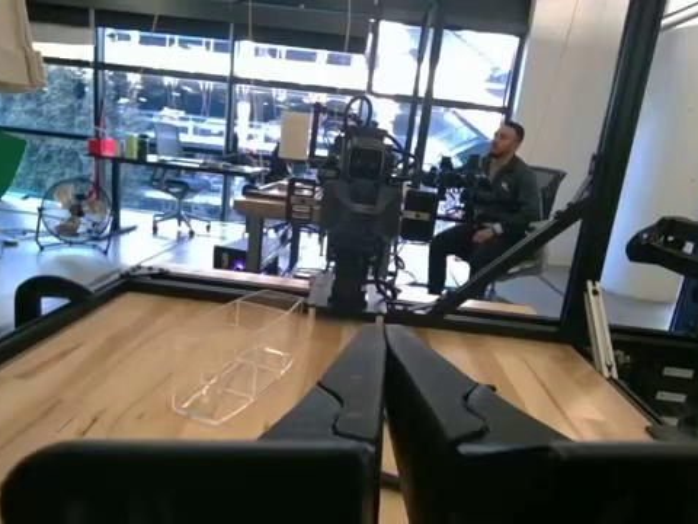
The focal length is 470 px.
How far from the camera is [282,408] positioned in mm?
496

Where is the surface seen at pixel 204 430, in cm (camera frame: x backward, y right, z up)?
(-44.5, -13.8, -16.0)

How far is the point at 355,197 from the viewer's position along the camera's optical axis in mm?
614

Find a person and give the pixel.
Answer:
[499,182]

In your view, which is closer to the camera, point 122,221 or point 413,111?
point 413,111

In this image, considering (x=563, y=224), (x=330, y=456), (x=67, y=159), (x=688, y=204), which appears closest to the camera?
(x=330, y=456)

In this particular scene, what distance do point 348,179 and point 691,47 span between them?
393.9cm

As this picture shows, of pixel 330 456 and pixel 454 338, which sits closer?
pixel 330 456

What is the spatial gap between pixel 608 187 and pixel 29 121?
493.7cm

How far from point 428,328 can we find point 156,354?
41.4cm

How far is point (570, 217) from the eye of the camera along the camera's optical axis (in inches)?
28.44

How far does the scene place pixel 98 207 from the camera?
13.701 feet

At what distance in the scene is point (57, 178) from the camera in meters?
4.251

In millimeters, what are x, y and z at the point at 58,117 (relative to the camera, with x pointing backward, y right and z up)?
(-4202, -2627, 1310)

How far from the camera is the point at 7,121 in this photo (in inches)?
165.54

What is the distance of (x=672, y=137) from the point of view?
3447 millimetres

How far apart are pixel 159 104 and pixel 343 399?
462.0 centimetres

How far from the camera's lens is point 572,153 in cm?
374.1
